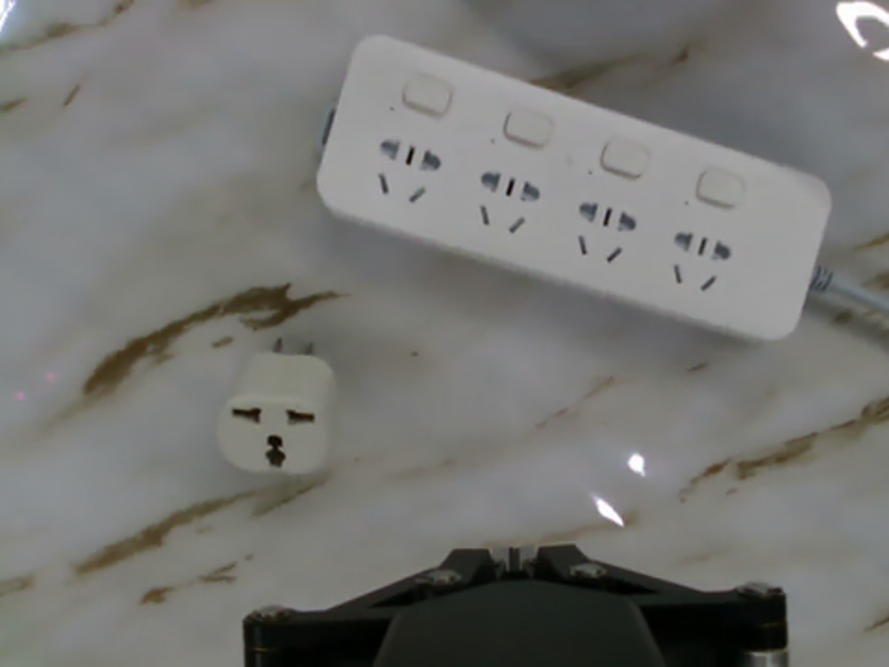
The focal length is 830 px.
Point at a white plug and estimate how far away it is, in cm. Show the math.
Location: (276, 417)
Endpoints: (258, 471), (309, 356)
Size in pixels = √((309 - 258)² + (471 - 356)²) = 126 px
Real size ≈ 4.9 cm
Distance from the camera = focal length × real size / size in pixels = 830 × 4.9 / 126 = 32.3 cm
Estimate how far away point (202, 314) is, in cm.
35.4
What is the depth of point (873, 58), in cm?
38.8
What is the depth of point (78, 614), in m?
0.35
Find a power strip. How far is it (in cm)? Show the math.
Location: (476, 163)
Endpoints: (334, 117), (814, 266)
Size in pixels = √((814 - 334)² + (266 - 117)²) = 503 px
Real size ≈ 20.7 cm
Distance from the camera = focal length × real size / size in pixels = 830 × 20.7 / 503 = 34.2 cm
